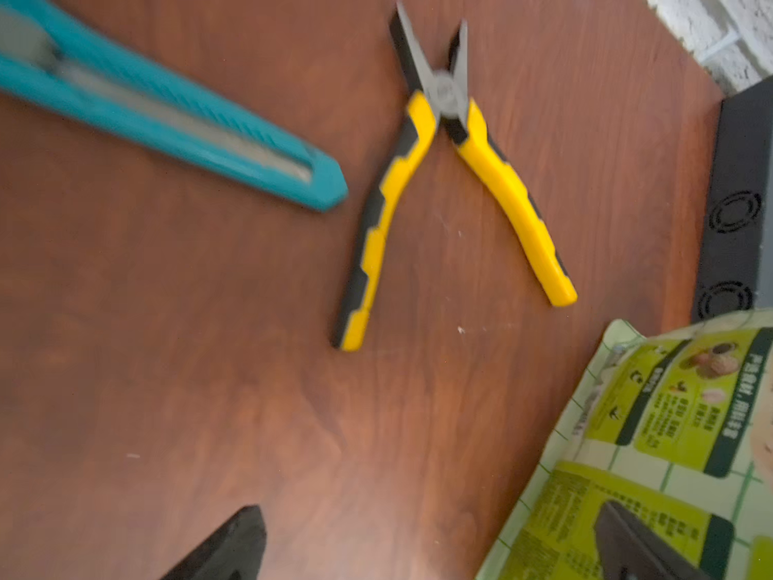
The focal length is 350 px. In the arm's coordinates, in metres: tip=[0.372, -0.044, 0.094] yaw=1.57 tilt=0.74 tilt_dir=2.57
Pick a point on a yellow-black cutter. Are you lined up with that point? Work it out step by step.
Yellow-black cutter: at (438, 104)
Where the gripper would land if lowered vertically: (360, 454)
Offset right in the picture: about 0.031 m
Offset up in the picture: about 0.165 m
Picture right, in the arm's axes = (cos(yaw), sin(yaw)) = (cos(1.57), sin(1.57)) = (0.001, 1.000)
Picture up, in the arm's axes = (-sin(yaw), cos(yaw)) = (-1.000, 0.001)
Move = offset right * picture right + offset up * picture up = 0.031 * (0.001, 1.000) + 0.165 * (-1.000, 0.001) = (-0.165, 0.031) m
Goal = tip + move = (0.372, -0.044) + (-0.165, 0.031) = (0.207, -0.013) m
Distance to move = sqrt((-0.165)^2 + 0.031^2) = 0.168 m
Lined up (within 0.02 m)? 0.168 >= 0.02, so no
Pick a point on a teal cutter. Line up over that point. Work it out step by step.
Teal cutter: at (20, 46)
Where the gripper would land if lowered vertically: (360, 454)
Offset right in the picture: about -0.120 m
Offset up in the picture: about 0.135 m
Picture right, in the arm's axes = (cos(yaw), sin(yaw)) = (cos(1.57), sin(1.57)) = (0.001, 1.000)
Picture up, in the arm's axes = (-sin(yaw), cos(yaw)) = (-1.000, 0.001)
Move = offset right * picture right + offset up * picture up = -0.120 * (0.001, 1.000) + 0.135 * (-1.000, 0.001) = (-0.135, -0.120) m
Goal = tip + move = (0.372, -0.044) + (-0.135, -0.120) = (0.237, -0.164) m
Distance to move = sqrt((-0.135)^2 + (-0.120)^2) = 0.181 m
Already lined up (within 0.02 m)? 0.181 >= 0.02, so no
